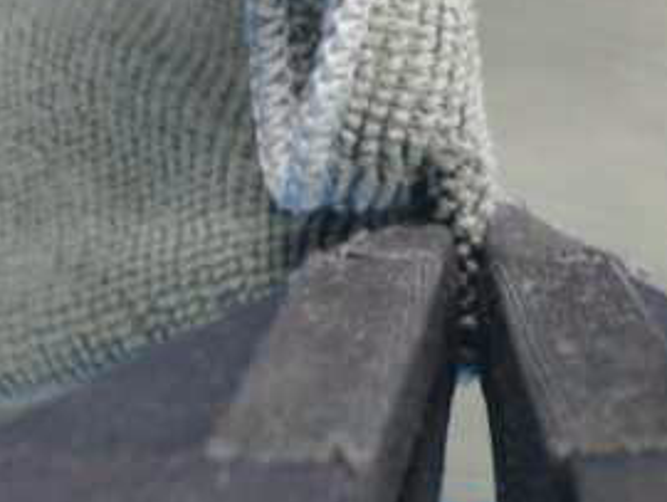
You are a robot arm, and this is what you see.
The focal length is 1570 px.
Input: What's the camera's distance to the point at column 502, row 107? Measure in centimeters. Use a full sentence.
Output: Seen from the camera, the point at column 502, row 107 lies at a depth of 24.9 cm.
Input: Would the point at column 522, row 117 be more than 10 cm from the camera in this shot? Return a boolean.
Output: True
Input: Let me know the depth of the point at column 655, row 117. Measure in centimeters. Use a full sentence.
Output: The depth at the point at column 655, row 117 is 24.8 cm.
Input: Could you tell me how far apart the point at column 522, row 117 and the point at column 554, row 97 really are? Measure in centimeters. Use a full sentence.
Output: The segment joining the point at column 522, row 117 and the point at column 554, row 97 has a length of 0.6 cm.
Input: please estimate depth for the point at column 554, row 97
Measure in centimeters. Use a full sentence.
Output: From the look of it, the point at column 554, row 97 is 24.9 cm from the camera.
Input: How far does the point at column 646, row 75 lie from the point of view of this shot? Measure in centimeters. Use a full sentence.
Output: The estimated depth of the point at column 646, row 75 from the camera is 24.9 cm.
